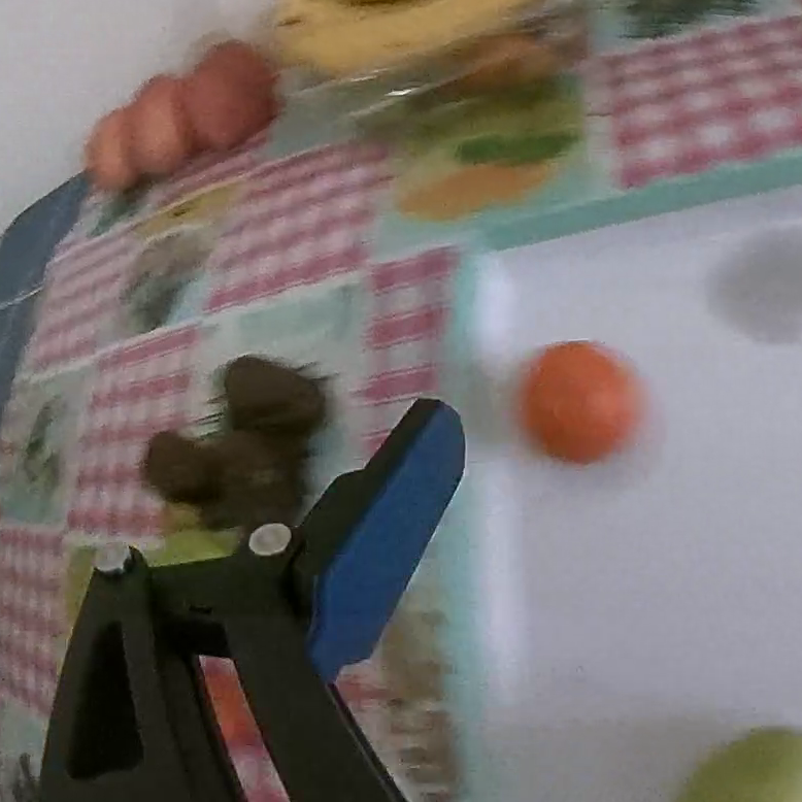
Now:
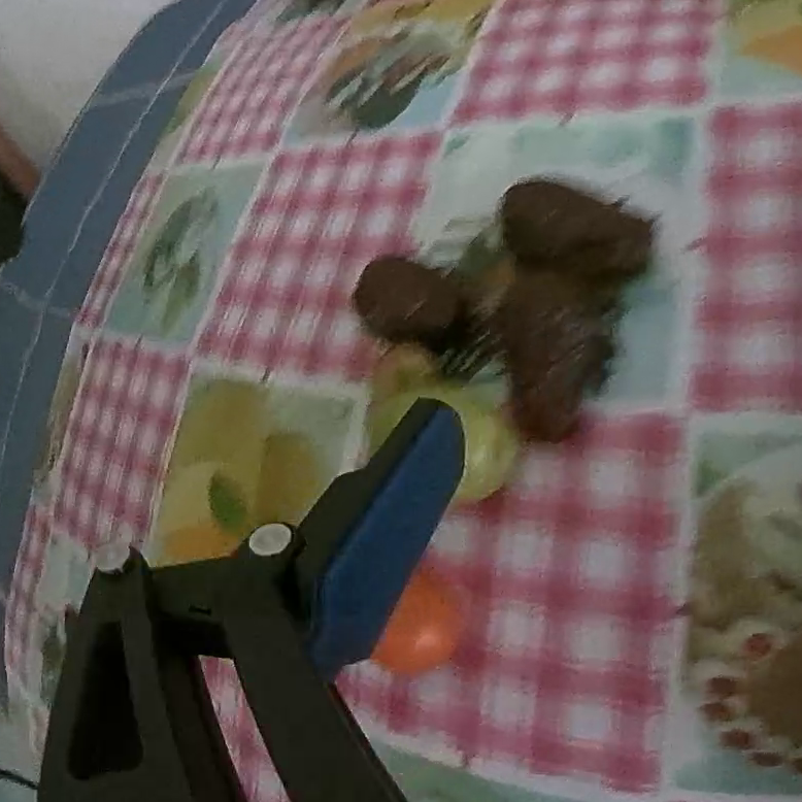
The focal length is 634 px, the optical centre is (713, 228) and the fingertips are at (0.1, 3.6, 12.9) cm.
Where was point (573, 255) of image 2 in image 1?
[255, 418]
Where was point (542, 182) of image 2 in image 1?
[247, 359]
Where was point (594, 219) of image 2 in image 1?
[272, 386]
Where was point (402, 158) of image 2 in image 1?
[177, 348]
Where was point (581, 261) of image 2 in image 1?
[267, 422]
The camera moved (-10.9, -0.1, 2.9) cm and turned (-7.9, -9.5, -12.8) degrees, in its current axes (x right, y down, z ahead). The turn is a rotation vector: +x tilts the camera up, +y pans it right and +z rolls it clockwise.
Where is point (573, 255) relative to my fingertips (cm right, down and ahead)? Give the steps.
In image 1: (255, 418)
Lens distortion: too large to triangulate
Estimated depth: about 20.1 cm
Right of the camera = (x - centre x) * depth / focal length = (573 - 713) * 20.1 / 634 = -4.4 cm
Down from the camera = (y - centre y) * depth / focal length = (255 - 228) * 20.1 / 634 = 0.9 cm
From the fingertips = (right, down, depth) - fingertips = (-4.4, 0.9, 20.1) - (0.1, 3.6, 12.9) = (-4.5, -2.7, 7.2) cm
Would closing now pinch that exact spot? no
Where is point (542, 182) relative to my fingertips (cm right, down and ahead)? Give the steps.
In image 1: (247, 359)
Lens distortion: too large to triangulate
Estimated depth: about 21.3 cm
Right of the camera: about -5.9 cm
Down from the camera: about -1.6 cm
From the fingertips = (right, down, depth) - fingertips = (-5.9, -1.6, 21.3) - (0.1, 3.6, 12.9) = (-6.0, -5.2, 8.4) cm
Would closing now pinch that exact spot? no
